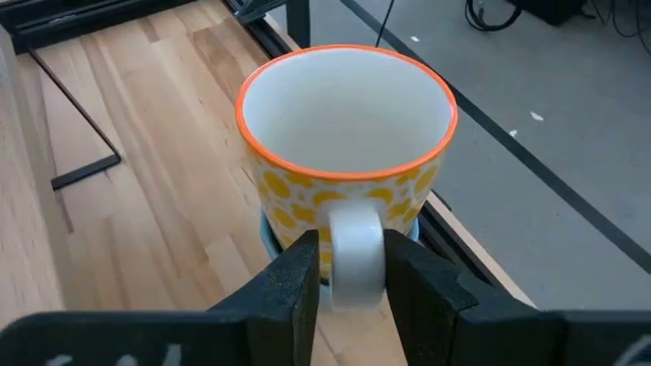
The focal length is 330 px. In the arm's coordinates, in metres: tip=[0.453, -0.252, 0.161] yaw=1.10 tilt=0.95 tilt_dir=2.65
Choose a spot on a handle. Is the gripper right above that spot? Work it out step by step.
Handle: at (356, 224)
Spot straight below the gripper: (356, 239)
Gap right in the image ≈ 0.000 m
Gap up in the image ≈ 0.001 m
Image right, in the arm's axes = (cos(yaw), sin(yaw)) = (cos(1.10), sin(1.10)) = (0.454, 0.891)
Image up, in the arm's axes = (-sin(yaw), cos(yaw)) = (-0.891, 0.454)
Move = gap right × image right + gap up × image up = 0.000 × (0.454, 0.891) + 0.001 × (-0.891, 0.454) = (-0.001, 0.000) m
New position = tip + move = (0.453, -0.252) + (-0.001, 0.000) = (0.452, -0.252) m
Length of the move = √((-0.001)² + 0.000²) = 0.001 m
Lined up (within 0.02 m)? 0.001 < 0.02, so yes
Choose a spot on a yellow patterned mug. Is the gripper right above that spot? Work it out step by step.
Yellow patterned mug: at (347, 108)
Spot straight below the gripper: (356, 239)
Gap right in the image ≈ 0.000 m
Gap up in the image ≈ 0.068 m
Image right, in the arm's axes = (cos(yaw), sin(yaw)) = (cos(1.10), sin(1.10)) = (0.454, 0.891)
Image up, in the arm's axes = (-sin(yaw), cos(yaw)) = (-0.891, 0.454)
Move = gap right × image right + gap up × image up = 0.000 × (0.454, 0.891) + 0.068 × (-0.891, 0.454) = (-0.061, 0.031) m
New position = tip + move = (0.453, -0.252) + (-0.061, 0.031) = (0.392, -0.221) m
Length of the move = √((-0.061)² + 0.031²) = 0.068 m
Lined up (within 0.02 m)? 0.068 ≥ 0.02, so no
